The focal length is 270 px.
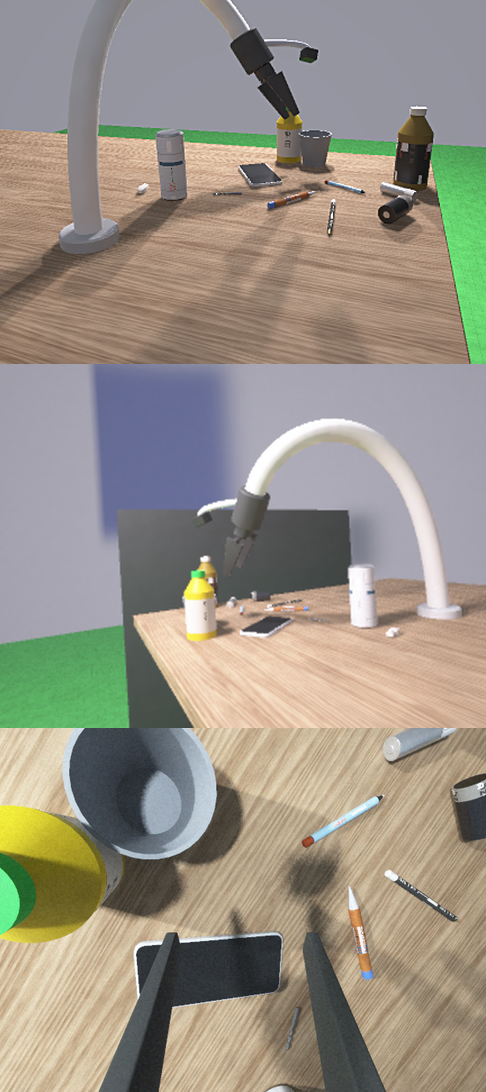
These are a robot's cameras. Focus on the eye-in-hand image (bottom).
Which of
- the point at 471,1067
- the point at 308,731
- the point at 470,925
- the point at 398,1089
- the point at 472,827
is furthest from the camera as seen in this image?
the point at 471,1067

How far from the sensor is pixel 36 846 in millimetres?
107

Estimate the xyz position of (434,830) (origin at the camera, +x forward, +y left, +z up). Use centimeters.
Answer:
(30.9, -21.8, 9.0)

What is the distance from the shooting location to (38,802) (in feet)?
0.647

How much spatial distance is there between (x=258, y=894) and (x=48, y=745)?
199mm

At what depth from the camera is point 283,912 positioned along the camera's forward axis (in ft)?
0.918

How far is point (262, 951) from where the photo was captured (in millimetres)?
275

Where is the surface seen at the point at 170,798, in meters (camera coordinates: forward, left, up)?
(0.219, 0.058, 0.091)

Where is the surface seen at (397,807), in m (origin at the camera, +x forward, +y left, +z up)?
(0.287, -0.163, 0.108)

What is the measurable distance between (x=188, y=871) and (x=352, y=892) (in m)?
0.172

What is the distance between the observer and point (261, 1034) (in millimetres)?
312

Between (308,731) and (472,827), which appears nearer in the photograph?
(308,731)

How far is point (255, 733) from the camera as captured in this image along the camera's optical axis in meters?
0.228

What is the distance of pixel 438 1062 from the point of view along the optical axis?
43.0 centimetres

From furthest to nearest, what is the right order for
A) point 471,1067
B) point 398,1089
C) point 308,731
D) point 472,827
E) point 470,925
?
point 471,1067 > point 398,1089 > point 470,925 > point 472,827 > point 308,731

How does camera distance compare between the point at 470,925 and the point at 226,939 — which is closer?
the point at 226,939

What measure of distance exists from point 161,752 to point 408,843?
272 millimetres

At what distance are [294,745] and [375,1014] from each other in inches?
13.24

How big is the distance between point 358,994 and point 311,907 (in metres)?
0.141

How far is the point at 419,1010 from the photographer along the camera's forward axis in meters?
0.384

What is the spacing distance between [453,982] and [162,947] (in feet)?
1.455

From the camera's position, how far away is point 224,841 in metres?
0.244

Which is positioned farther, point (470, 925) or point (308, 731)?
point (470, 925)
